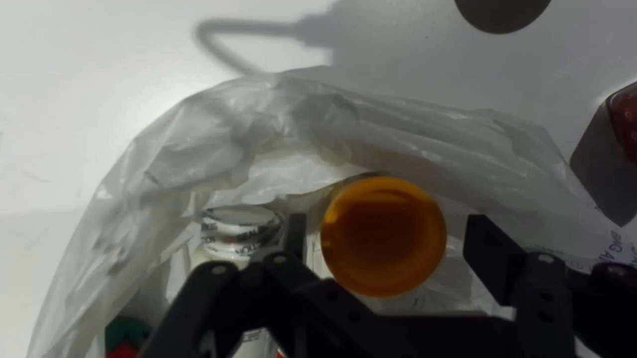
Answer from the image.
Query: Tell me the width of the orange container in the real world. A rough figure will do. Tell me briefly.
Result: Best guess: 5 cm.
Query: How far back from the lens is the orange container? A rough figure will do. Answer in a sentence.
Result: That's 15 cm.
